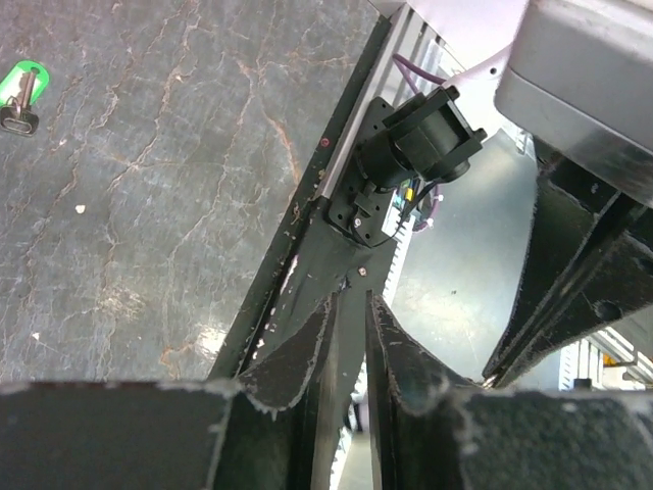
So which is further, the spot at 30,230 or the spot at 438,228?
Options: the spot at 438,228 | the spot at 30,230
the spot at 438,228
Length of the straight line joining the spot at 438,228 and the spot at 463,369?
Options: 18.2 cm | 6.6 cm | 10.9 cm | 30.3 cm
18.2 cm
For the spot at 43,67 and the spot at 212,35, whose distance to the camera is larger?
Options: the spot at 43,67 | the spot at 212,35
the spot at 212,35
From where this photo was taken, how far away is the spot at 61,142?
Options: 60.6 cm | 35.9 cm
35.9 cm
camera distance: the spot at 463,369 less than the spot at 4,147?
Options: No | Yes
No
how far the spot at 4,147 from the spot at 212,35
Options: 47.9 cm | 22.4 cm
22.4 cm
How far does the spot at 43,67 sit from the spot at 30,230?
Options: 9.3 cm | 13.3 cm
13.3 cm
